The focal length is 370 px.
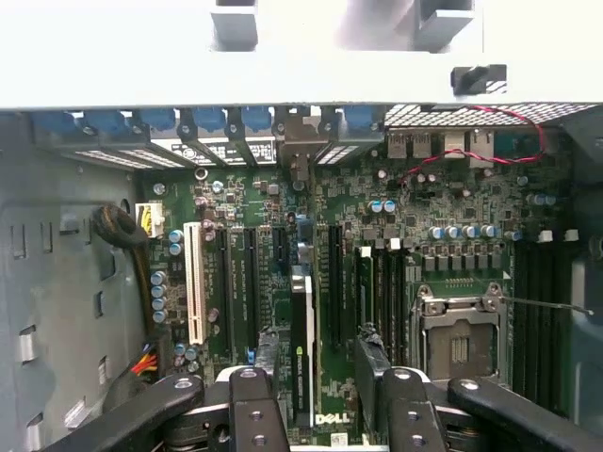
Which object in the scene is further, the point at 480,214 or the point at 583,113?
the point at 480,214

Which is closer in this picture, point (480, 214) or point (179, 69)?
point (179, 69)

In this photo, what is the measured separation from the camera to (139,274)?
0.26 m

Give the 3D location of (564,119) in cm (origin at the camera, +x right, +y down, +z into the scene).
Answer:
(16.1, -6.8, 22.3)

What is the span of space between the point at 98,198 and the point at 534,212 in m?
0.30

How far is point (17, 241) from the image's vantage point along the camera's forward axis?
0.15 m

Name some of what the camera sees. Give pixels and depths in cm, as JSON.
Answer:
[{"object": "gpu", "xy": [301, 349], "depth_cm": 21.0}, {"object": "motherboard", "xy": [377, 245], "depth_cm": 26.0}]

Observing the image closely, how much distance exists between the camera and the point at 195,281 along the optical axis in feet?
0.85

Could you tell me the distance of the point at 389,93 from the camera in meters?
0.12

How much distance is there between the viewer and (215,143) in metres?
0.17

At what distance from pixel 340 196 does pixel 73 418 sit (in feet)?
0.68

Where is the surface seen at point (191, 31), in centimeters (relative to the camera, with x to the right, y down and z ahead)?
(-8.1, -14.8, 27.3)

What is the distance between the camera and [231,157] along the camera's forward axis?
0.833ft

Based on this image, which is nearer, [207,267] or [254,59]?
[254,59]

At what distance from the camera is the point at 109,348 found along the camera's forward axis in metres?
0.22

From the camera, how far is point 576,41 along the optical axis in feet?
0.96

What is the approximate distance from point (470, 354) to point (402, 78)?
24.0 centimetres

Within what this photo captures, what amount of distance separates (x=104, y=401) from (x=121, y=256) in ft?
0.28
